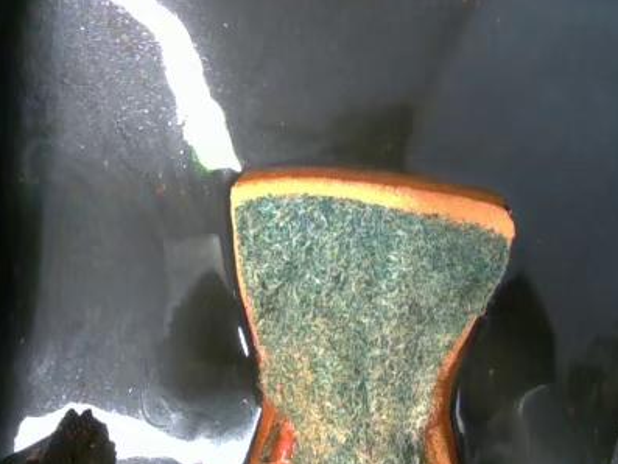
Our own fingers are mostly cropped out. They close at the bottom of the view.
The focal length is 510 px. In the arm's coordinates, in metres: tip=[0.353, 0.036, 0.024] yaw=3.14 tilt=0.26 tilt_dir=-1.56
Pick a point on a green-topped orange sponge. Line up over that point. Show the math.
Green-topped orange sponge: pixel (371, 343)
Where the gripper would land: (359, 437)
Error right in the picture ~ 0.002 m
Error up in the picture ~ 0.018 m
Picture right, in the arm's axes = (cos(yaw), sin(yaw)) = (cos(3.14), sin(3.14)) = (-1.000, 0.002)
Picture up, in the arm's axes = (-sin(yaw), cos(yaw)) = (-0.002, -1.000)
Move = error right * picture right + error up * picture up = 0.002 * (-1.000, 0.002) + 0.018 * (-0.002, -1.000) = (-0.002, -0.018) m
Target = tip + move = (0.353, 0.036) + (-0.002, -0.018) = (0.351, 0.018) m
Distance to move = sqrt((-0.002)**2 + (-0.018)**2) = 0.018 m
Lined up to begin with (within 0.02 m)? 0.018 < 0.02, so yes
